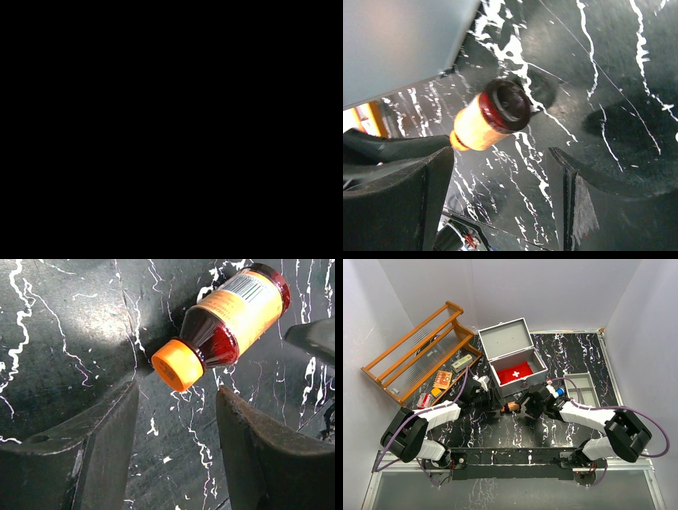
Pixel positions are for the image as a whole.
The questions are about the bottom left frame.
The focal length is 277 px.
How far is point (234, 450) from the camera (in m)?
0.097
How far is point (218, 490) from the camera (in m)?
0.267
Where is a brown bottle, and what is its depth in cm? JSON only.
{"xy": [229, 326], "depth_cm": 15.7}
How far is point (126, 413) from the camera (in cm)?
11.7
